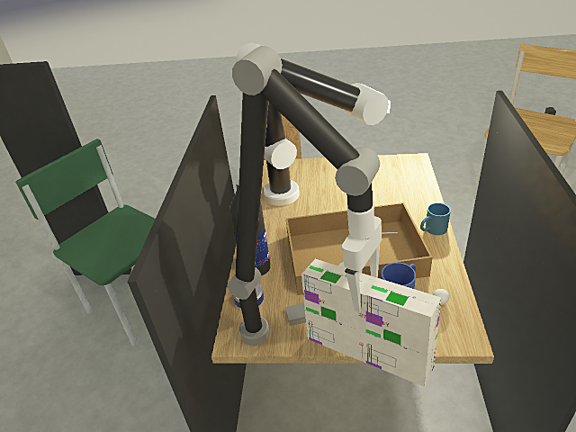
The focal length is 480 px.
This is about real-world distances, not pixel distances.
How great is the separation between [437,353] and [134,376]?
5.114ft

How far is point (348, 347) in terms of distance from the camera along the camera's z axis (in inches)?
41.03

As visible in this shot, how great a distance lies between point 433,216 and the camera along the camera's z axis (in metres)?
1.450

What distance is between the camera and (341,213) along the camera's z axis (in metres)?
1.505

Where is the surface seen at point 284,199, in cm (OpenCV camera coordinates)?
(-1.1, -5.8, 165.7)

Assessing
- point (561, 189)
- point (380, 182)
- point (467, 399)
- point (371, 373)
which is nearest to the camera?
point (561, 189)

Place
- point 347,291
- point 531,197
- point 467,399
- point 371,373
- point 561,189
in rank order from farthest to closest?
point 371,373 > point 467,399 > point 531,197 > point 561,189 > point 347,291

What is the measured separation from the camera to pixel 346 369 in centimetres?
213.7

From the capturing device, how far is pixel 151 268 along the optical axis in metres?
1.119

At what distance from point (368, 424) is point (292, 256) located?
3.209 feet

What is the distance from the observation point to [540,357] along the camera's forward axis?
4.588 ft

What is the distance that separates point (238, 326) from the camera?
127.1 centimetres

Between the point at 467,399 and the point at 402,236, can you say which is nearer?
the point at 402,236

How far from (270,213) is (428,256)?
1.887ft

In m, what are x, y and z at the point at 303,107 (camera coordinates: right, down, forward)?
(0.025, -0.171, 0.750)

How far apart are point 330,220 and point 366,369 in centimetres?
93.2

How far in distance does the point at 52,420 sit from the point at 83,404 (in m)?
0.132

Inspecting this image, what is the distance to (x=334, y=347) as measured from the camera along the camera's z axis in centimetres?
107.0

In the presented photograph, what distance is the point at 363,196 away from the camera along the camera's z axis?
2.602 ft

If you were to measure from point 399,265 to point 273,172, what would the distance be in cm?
56.4

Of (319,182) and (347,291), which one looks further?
(319,182)

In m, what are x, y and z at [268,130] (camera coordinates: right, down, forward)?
(-0.062, -0.271, 1.518)

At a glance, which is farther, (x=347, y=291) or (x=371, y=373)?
(x=371, y=373)
